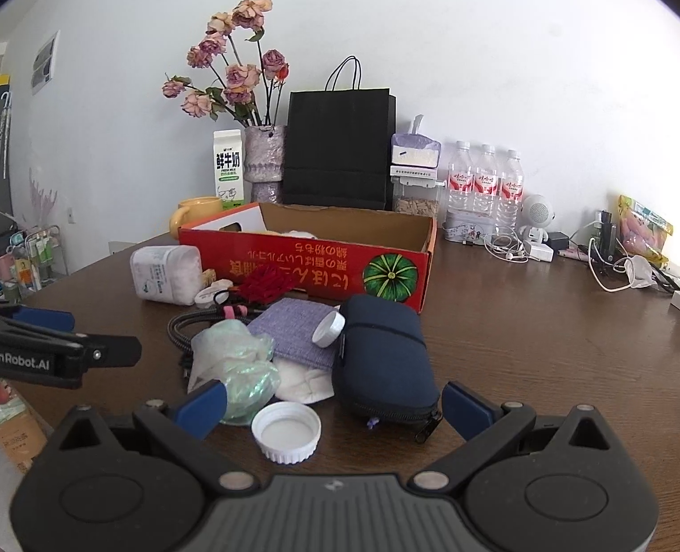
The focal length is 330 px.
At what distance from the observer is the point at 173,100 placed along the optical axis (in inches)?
36.44

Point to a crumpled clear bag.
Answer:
[235,358]

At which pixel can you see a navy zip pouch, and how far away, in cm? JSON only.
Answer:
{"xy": [386, 363], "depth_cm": 20.5}

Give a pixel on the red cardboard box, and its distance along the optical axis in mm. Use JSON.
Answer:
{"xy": [308, 265], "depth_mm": 371}

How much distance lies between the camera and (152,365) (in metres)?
0.25

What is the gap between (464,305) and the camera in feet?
1.26

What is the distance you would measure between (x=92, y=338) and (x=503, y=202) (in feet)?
2.60

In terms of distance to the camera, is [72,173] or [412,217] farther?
[72,173]

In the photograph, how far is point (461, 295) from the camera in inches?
16.27

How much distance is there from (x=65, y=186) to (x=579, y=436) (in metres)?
2.00

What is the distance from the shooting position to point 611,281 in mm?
519

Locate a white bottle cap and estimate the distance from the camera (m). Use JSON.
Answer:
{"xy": [287, 432], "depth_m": 0.183}

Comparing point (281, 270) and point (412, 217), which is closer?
point (281, 270)

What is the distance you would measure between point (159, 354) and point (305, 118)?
652mm

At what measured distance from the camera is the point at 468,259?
56.5 centimetres

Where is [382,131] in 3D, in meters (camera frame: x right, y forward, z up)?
(0.092, 0.674, 0.319)

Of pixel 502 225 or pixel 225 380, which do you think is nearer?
pixel 225 380

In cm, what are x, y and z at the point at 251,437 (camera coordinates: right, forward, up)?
(-5.7, 18.8, -10.2)

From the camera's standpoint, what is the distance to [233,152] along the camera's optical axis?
75.4 cm

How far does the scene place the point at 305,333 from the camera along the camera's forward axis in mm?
269

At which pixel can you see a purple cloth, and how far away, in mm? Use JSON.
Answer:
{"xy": [297, 331], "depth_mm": 269}

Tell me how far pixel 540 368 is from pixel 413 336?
139 mm
